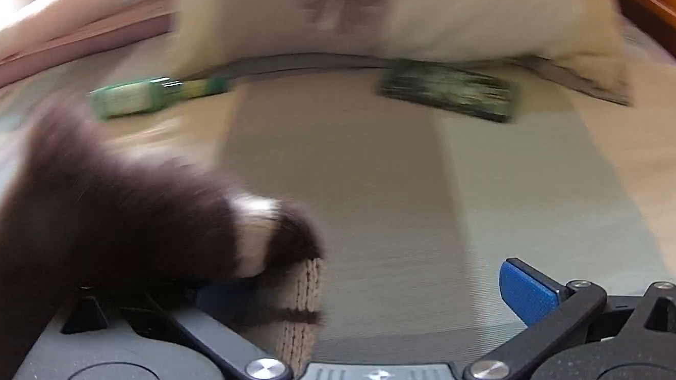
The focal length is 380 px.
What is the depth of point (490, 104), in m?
0.400
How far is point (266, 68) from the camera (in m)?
0.490
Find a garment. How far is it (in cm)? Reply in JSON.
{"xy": [112, 208], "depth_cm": 9.9}
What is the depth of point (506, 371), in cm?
7.7
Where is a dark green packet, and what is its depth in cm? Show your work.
Position in the image: (448, 88)
Edge pixels: (383, 73), (515, 103)
Apparent span = sqrt((515 - 383)^2 + (103 - 73)^2) = 135 px
Real span ≈ 15.8 cm
Distance = focal length * real span / apparent span = 380 * 15.8 / 135 = 44.5 cm
